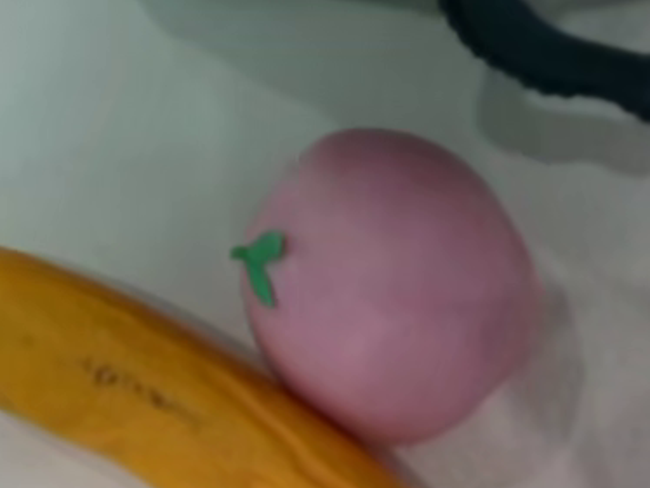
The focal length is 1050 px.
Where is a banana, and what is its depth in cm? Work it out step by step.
Pixel: (73, 358)
Edge pixels: (140, 476), (220, 352)
Apparent size = √((220 - 140)² + (476 - 352)²) = 148 px
Real size ≈ 3.2 cm
Distance from the camera = focal length × real size / apparent size = 1050 × 3.2 / 148 = 22.7 cm
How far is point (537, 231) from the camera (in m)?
0.265
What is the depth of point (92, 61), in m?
0.295
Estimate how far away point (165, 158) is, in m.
0.281
